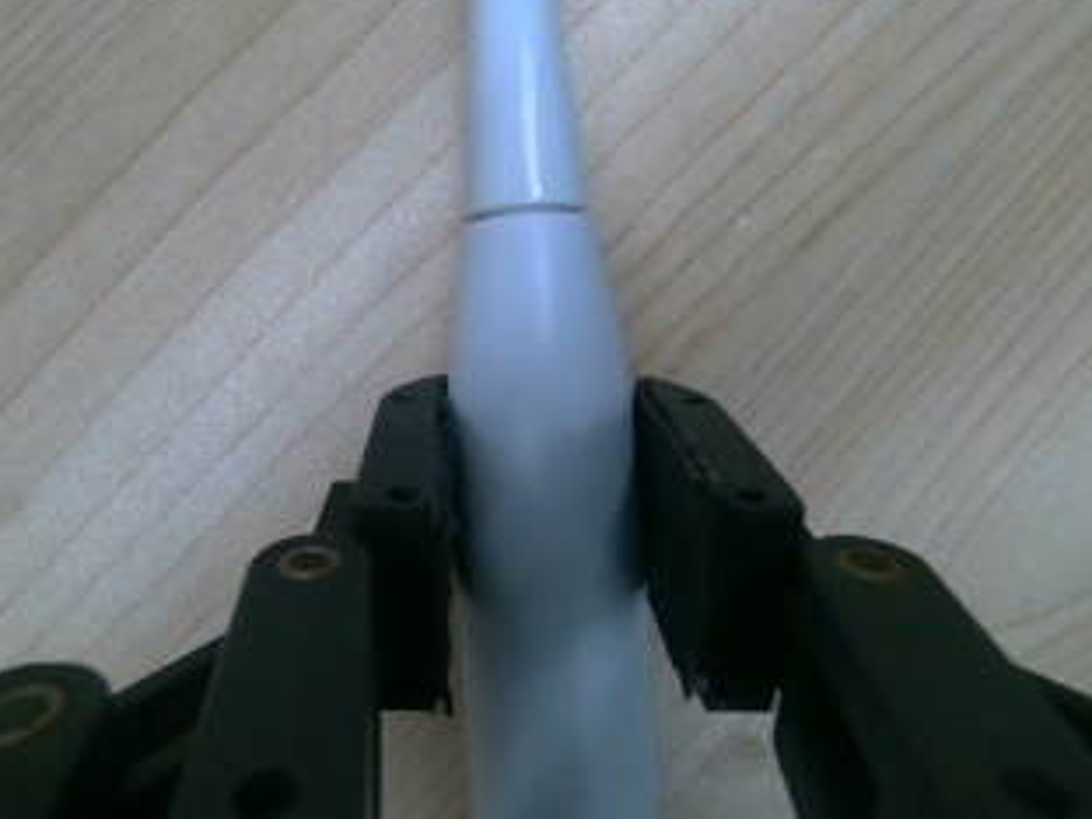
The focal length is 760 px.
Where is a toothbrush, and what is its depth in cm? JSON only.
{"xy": [537, 435], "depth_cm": 8.4}
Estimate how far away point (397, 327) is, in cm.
11.1
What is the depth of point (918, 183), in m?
0.109
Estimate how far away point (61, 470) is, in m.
0.112
